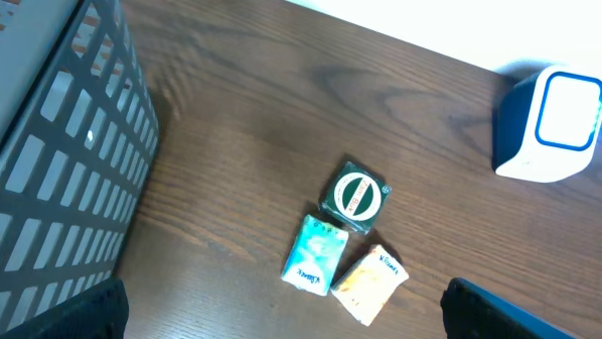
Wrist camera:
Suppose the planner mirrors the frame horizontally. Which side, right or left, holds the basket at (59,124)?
Right.
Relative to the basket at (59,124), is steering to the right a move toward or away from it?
Away from.
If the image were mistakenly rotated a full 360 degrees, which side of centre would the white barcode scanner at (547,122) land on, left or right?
Right.
